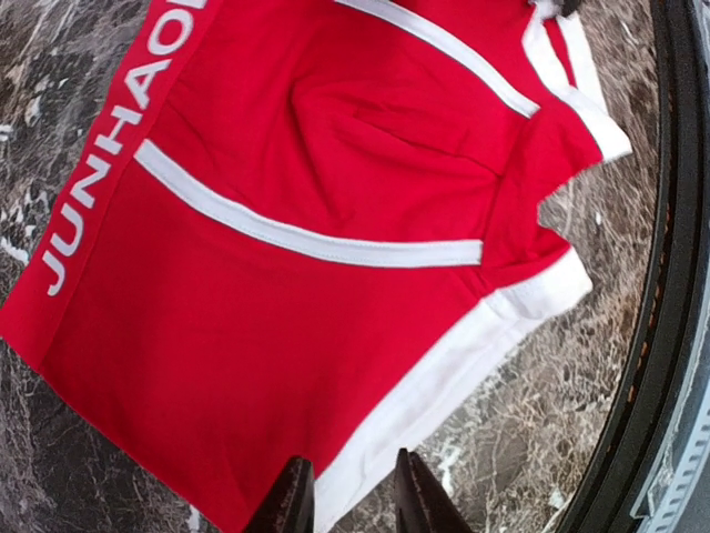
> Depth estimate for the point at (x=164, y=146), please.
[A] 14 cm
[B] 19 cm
[A]
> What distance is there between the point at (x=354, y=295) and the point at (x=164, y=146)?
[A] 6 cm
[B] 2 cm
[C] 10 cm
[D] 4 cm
[C]
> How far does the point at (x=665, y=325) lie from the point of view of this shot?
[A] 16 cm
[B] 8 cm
[A]
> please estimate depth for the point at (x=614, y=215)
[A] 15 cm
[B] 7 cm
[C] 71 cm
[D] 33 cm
[A]
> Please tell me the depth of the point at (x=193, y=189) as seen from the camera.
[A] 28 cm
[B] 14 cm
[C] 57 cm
[B]
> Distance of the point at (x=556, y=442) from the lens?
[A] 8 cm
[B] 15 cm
[B]
